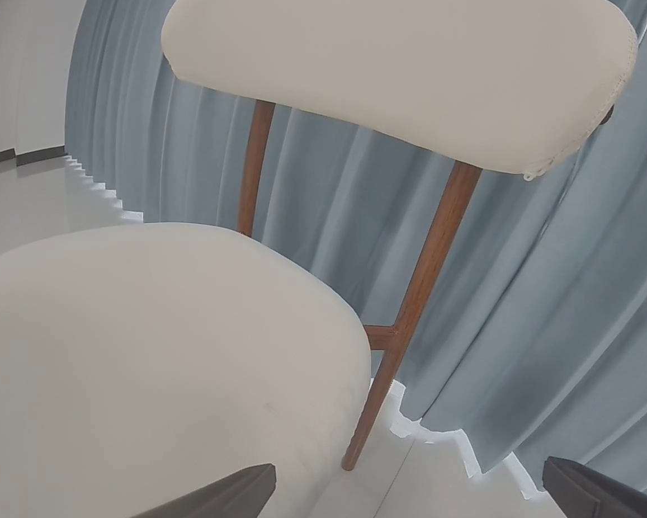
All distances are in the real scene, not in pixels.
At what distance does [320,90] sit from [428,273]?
230mm

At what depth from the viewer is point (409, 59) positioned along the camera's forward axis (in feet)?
0.719

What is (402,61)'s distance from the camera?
225mm

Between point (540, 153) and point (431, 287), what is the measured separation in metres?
0.205

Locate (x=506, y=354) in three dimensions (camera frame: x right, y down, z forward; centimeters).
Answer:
(35.9, 18.2, 47.4)

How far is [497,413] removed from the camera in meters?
0.514

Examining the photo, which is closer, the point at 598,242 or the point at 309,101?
the point at 309,101

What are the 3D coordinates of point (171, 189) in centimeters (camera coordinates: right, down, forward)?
(-53.3, -25.3, 101.2)

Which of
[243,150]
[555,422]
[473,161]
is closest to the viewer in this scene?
[473,161]

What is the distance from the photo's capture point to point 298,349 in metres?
0.238

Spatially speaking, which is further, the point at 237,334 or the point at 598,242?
the point at 598,242

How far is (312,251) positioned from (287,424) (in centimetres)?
62.0

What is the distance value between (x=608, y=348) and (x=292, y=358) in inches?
24.31

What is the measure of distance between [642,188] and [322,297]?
1.791 feet

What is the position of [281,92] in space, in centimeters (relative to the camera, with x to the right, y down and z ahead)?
(-5.5, -19.2, 33.0)

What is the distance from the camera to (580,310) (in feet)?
1.289

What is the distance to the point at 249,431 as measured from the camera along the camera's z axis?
166mm

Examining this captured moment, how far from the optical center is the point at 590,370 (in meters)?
0.405

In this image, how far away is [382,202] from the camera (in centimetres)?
61.4

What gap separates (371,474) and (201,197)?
895mm

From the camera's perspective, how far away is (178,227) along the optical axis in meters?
0.375

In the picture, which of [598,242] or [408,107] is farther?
[598,242]

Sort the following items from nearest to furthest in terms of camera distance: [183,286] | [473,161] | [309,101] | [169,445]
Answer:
[169,445] → [473,161] → [183,286] → [309,101]
